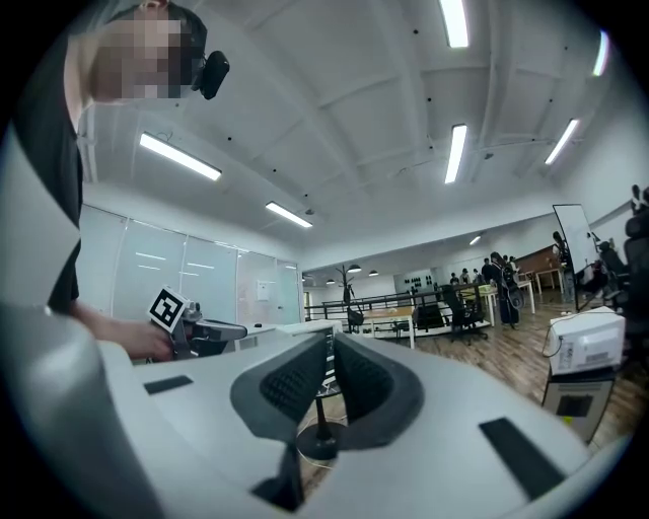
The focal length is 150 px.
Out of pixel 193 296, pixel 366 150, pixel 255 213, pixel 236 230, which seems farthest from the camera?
pixel 255 213

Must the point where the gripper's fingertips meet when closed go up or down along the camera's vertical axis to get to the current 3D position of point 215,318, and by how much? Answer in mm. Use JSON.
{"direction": "down", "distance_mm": 1082}

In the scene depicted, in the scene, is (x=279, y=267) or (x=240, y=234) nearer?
(x=240, y=234)

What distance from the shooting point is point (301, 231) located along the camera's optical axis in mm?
5268

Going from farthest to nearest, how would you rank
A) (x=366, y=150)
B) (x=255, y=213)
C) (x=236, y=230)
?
(x=255, y=213) > (x=236, y=230) > (x=366, y=150)

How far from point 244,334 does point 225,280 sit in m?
3.15

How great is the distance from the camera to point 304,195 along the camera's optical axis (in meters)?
3.77

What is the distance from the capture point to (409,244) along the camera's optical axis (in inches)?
136.90

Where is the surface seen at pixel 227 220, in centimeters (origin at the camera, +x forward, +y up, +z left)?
(301.3, 85.0, 231.9)

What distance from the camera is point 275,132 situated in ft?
6.82

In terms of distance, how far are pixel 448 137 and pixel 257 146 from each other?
3.60 meters

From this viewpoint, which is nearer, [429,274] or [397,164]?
[397,164]

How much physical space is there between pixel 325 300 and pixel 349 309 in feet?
10.63

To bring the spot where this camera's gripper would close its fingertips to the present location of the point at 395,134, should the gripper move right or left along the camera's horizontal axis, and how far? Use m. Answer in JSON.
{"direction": "right", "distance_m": 1.220}

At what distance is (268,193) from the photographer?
329.9cm

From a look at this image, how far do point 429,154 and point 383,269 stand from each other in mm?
4103

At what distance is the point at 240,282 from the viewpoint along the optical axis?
9.928ft

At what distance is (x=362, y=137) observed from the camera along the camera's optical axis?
2377mm

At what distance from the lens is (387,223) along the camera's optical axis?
384.4cm

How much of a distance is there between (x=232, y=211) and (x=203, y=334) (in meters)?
3.80

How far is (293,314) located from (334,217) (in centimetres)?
322.0

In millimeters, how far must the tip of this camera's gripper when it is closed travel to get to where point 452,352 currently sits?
2983

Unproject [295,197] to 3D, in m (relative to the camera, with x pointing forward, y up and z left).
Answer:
(3.573, 1.509, 0.864)

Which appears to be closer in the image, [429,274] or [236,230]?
[236,230]

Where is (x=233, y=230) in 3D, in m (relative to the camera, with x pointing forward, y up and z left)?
(3.116, 0.629, 2.208)

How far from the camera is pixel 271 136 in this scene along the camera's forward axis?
2130 mm

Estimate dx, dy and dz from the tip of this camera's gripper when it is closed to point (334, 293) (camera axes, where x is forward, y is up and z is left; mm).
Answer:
(5550, -1281, -141)
